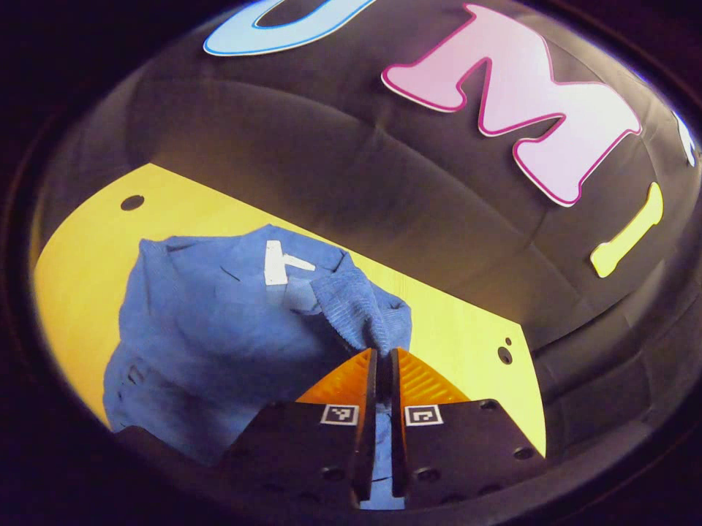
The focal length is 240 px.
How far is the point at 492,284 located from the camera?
1.332 ft

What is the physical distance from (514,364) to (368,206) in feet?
1.651

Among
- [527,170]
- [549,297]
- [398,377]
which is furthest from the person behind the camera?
[549,297]

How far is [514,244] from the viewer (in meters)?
0.316

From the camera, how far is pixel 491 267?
371 millimetres

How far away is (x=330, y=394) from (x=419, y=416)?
1.66 inches

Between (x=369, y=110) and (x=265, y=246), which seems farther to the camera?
(x=265, y=246)

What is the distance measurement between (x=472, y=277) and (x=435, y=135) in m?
0.304

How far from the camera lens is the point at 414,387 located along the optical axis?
89mm

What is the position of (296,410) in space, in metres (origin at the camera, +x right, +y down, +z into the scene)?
(-0.023, 0.062, 0.070)

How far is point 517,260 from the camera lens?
34.0 centimetres

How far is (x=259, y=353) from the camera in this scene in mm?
223

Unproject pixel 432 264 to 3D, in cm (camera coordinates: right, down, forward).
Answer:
(14.9, 0.4, 41.0)

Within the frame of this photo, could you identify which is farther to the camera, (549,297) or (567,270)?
(549,297)

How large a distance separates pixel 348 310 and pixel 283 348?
0.376 feet

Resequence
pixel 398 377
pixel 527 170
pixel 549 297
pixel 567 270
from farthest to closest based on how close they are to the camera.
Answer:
pixel 549 297 → pixel 567 270 → pixel 527 170 → pixel 398 377

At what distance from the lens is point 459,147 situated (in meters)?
0.234

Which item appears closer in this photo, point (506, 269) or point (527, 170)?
point (527, 170)

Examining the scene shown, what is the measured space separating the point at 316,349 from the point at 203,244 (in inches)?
8.91

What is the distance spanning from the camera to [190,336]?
0.200 m

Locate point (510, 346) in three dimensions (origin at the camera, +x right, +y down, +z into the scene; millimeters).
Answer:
(377, 231, 430)

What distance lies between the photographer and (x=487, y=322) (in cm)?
46.0

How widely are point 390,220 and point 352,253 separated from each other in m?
0.116
